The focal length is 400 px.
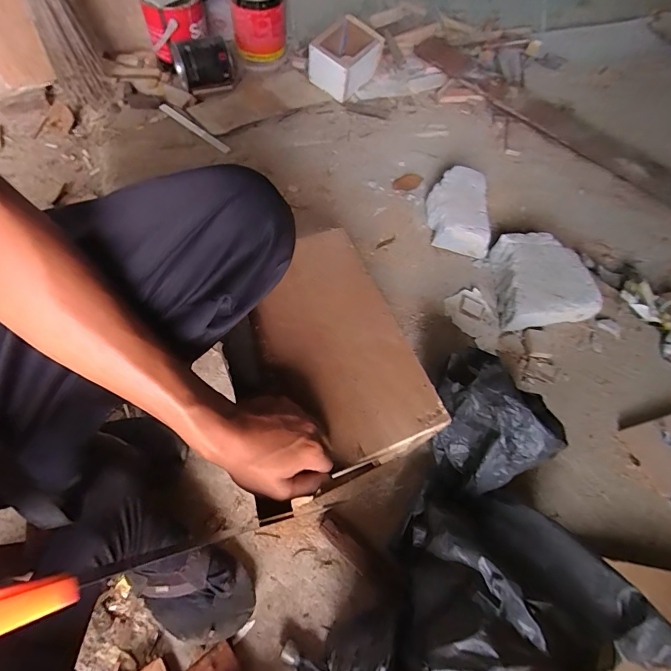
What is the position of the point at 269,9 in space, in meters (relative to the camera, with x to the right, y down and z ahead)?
(-0.173, -0.849, 1.034)

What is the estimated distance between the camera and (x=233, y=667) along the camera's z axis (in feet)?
1.627

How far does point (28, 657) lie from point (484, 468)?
53.5 centimetres

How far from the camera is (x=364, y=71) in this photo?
1045mm

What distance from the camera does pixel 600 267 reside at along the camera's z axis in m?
0.865

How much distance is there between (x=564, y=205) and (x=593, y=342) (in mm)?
373

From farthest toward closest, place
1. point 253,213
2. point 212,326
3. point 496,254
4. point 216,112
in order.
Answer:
point 216,112
point 496,254
point 212,326
point 253,213

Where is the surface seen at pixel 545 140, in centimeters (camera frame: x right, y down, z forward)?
(56.4, -52.4, 106.6)

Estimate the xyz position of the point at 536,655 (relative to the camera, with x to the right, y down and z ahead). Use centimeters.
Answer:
(22.7, 36.2, 44.8)

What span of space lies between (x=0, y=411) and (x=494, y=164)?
44.24 inches

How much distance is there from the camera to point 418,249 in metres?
0.863

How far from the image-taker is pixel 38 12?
2.876 feet

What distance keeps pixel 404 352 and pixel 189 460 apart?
1.248 ft

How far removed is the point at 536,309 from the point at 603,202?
512 millimetres

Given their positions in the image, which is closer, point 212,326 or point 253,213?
point 253,213

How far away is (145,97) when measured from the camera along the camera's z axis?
1002 millimetres

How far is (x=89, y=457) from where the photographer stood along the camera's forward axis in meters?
0.489

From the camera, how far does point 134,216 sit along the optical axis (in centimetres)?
34.5

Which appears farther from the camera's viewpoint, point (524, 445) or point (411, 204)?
point (411, 204)

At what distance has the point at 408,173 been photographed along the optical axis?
3.208 feet

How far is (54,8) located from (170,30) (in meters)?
0.239

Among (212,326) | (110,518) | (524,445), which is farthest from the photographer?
(524,445)

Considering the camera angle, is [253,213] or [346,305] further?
[346,305]
